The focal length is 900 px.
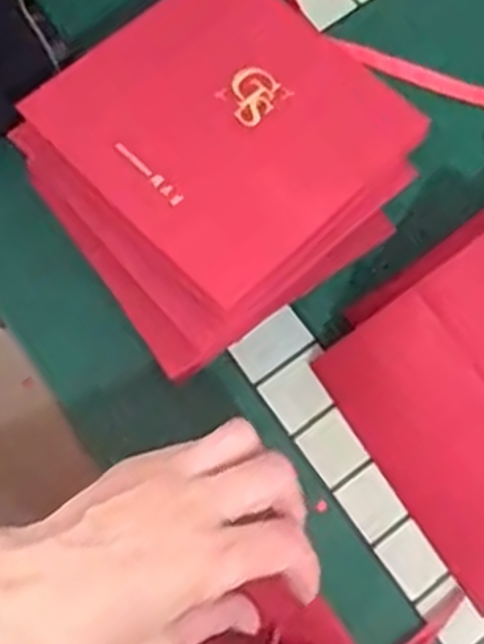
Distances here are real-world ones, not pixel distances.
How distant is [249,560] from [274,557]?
0.040ft

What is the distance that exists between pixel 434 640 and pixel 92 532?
0.17 metres

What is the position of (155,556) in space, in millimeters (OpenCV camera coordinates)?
(-32, 85, 343)

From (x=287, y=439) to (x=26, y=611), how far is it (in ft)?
0.53

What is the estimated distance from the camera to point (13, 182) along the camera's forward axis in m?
0.46

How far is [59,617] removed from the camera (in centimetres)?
33.8

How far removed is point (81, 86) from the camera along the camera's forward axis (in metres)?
0.41

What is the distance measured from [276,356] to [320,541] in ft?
0.30

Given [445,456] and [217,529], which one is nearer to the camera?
[217,529]

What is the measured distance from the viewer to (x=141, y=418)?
1.507ft

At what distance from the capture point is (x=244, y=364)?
46.2cm

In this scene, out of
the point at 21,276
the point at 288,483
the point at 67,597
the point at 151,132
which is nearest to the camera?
the point at 67,597

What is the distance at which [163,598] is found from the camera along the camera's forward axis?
1.122ft

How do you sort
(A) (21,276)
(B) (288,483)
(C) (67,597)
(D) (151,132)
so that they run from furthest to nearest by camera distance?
(A) (21,276)
(D) (151,132)
(B) (288,483)
(C) (67,597)

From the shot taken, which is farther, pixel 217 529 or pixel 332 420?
pixel 332 420

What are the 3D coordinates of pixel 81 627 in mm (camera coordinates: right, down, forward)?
(-58, 108, 338)

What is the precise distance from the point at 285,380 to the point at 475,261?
0.11 metres

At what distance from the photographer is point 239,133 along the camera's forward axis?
422 millimetres

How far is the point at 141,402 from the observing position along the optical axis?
1.505ft

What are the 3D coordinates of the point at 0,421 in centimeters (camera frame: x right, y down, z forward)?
(-11.7, 4.8, 44.7)

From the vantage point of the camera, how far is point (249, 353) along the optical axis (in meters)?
0.46

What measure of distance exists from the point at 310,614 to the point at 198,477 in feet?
0.30

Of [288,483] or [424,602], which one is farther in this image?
[424,602]
